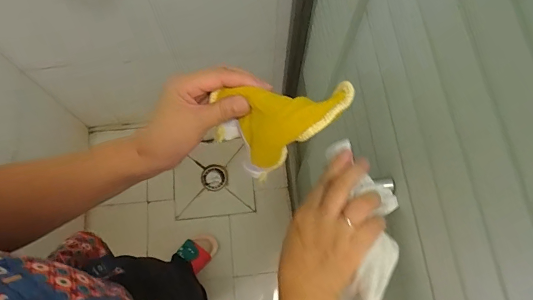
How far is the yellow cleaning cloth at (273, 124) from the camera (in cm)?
31.9
